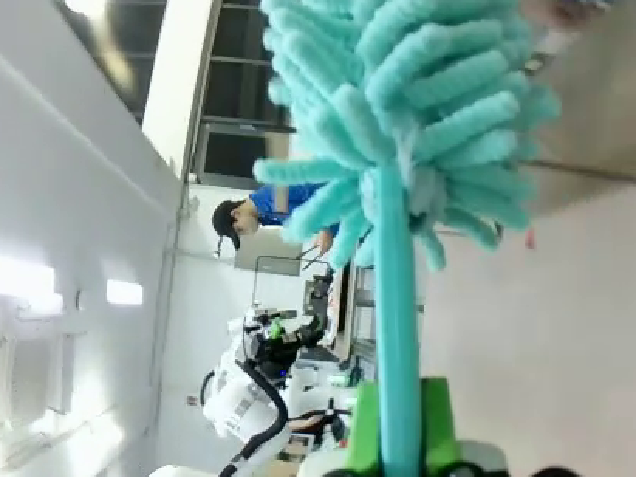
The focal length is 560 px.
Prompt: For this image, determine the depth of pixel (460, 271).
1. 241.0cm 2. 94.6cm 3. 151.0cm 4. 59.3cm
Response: 2.

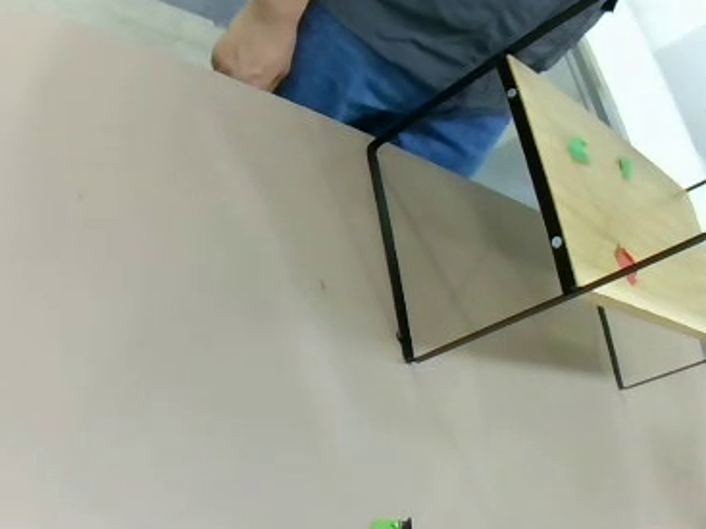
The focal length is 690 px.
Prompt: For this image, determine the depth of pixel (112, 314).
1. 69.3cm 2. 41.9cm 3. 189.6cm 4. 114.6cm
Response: 2.

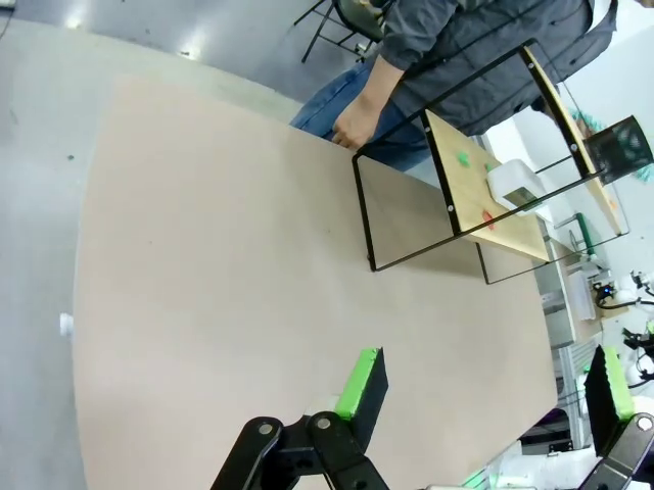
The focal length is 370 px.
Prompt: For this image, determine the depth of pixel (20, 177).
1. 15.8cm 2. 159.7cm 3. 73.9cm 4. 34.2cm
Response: 3.

